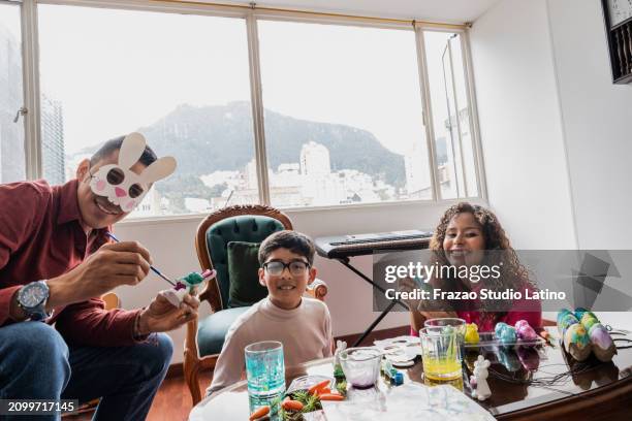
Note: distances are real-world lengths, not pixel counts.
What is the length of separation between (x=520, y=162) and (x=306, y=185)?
168 centimetres

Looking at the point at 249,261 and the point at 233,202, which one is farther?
the point at 233,202

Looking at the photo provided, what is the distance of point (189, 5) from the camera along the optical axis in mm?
2613

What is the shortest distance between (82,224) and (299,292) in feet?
2.41

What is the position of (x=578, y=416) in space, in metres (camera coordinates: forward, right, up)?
(0.70, 0.50, -0.39)

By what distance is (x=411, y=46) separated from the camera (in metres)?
3.16

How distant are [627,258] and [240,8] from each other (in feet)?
9.74

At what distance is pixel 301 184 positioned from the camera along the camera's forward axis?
2.78 meters

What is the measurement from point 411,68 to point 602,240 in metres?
1.89

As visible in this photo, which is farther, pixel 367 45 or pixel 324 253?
pixel 367 45

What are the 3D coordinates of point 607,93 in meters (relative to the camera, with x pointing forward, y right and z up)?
(2.16, 1.70, 0.68)

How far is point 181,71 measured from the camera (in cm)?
264

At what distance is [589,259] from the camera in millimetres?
2379

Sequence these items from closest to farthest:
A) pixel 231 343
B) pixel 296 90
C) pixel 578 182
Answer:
pixel 231 343
pixel 578 182
pixel 296 90

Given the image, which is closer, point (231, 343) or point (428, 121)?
point (231, 343)

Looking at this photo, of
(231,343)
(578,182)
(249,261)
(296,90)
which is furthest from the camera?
(296,90)

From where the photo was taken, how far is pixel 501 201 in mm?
3111

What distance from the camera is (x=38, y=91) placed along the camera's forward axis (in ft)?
7.63

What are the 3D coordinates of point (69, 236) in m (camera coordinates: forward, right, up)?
(1.16, -0.77, -0.08)

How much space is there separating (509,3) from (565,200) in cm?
157

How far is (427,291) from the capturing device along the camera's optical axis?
4.31 feet

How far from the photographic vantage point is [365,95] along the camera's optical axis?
119 inches

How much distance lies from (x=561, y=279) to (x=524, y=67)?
5.11ft
